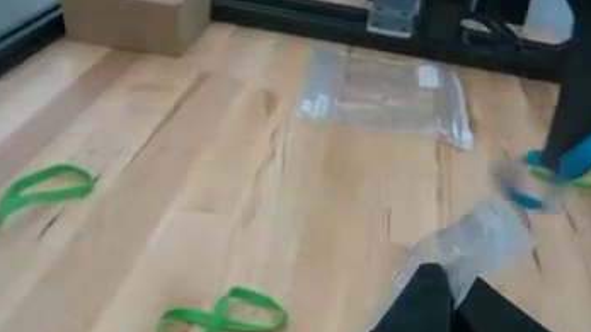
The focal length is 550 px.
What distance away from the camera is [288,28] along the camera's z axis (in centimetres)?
62.7

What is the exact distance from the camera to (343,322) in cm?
29.9

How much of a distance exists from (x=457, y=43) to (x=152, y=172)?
0.370m

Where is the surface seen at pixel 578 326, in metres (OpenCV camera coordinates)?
(0.168, 0.096, 0.302)

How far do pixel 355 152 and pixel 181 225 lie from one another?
0.499 ft

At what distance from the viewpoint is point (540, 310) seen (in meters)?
0.311

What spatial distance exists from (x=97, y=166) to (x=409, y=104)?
0.271 meters

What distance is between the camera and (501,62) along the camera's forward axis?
23.46 inches

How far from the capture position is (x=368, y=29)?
614 millimetres

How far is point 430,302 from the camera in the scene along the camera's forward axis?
83mm

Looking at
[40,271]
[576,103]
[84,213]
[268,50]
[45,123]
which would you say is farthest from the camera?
[268,50]

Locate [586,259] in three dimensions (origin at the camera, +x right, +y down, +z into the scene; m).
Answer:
(0.201, 0.064, 0.351)

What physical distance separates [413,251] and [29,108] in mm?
311

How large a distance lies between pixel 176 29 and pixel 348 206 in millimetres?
261

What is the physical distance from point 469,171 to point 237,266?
208 mm

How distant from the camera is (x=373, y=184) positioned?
0.408 m

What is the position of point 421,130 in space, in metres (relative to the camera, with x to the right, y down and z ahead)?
(0.111, -0.032, 0.478)

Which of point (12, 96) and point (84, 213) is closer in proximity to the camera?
point (84, 213)

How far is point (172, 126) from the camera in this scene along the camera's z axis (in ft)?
1.488

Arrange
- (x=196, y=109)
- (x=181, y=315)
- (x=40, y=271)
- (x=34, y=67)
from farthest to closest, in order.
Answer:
(x=34, y=67) > (x=196, y=109) > (x=40, y=271) > (x=181, y=315)

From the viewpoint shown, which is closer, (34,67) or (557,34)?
(34,67)

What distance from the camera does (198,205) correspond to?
37.8 centimetres
